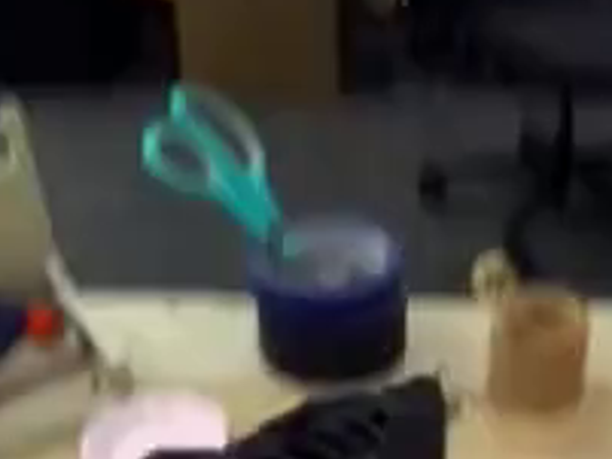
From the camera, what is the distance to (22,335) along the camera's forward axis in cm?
66.4

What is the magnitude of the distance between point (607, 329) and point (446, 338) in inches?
4.34

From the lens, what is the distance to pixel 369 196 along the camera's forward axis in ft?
9.316

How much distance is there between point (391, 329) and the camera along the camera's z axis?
677 millimetres

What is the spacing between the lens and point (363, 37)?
3830 mm

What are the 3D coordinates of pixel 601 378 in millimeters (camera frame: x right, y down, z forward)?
(186, 94, 678)

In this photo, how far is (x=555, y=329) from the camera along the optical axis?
64.3 cm

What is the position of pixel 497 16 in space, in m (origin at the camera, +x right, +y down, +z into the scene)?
(0.417, -0.458, 2.402)

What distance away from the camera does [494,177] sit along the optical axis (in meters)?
2.836

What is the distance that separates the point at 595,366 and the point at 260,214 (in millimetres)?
233

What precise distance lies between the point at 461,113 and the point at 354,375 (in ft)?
8.838

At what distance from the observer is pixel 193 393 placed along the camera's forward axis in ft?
2.247

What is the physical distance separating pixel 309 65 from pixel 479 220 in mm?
881

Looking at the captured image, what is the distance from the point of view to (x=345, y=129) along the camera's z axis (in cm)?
321.2

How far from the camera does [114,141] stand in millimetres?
3185

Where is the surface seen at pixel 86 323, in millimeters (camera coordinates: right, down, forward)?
(-128, 57, 677)
